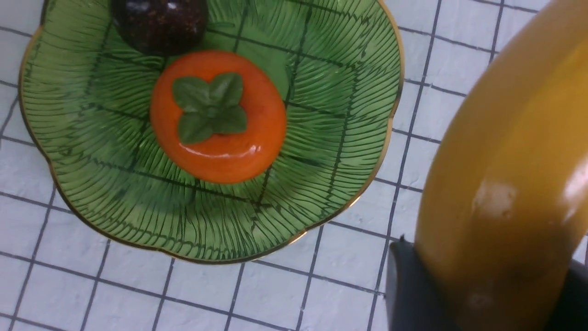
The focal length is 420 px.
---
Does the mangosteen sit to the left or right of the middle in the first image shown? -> left
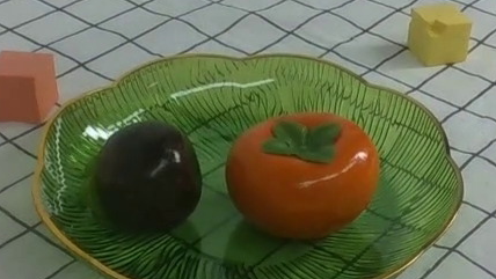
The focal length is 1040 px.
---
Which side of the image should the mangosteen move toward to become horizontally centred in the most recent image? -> right
